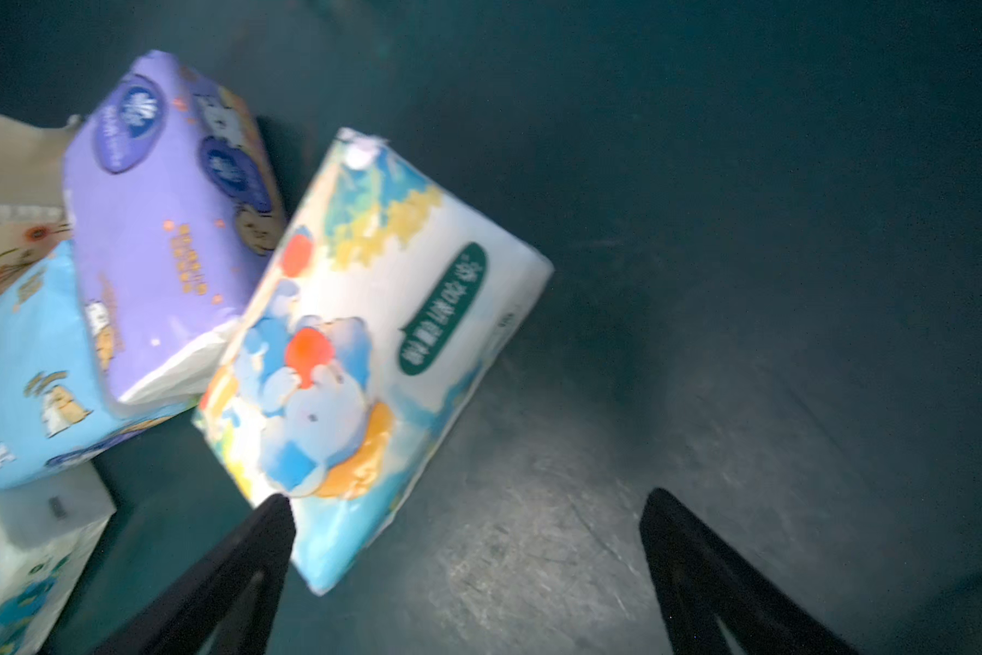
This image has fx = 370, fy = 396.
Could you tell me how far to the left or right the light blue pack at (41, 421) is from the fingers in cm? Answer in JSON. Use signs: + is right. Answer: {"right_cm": -23.5}
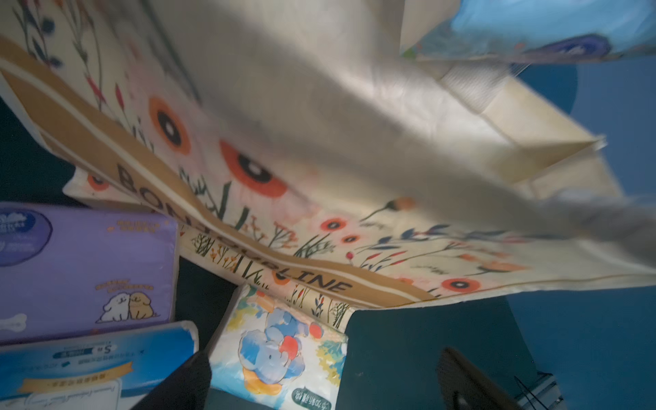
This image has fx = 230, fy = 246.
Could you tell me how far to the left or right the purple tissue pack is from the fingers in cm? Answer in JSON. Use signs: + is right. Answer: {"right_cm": -18.2}
